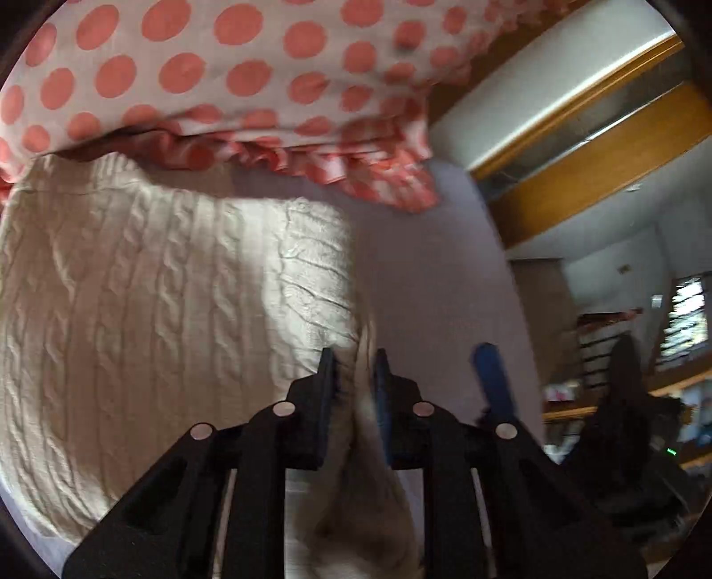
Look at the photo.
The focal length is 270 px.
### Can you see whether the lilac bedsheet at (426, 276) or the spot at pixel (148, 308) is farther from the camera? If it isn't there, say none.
The lilac bedsheet at (426, 276)

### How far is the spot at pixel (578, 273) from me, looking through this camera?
87.0 in

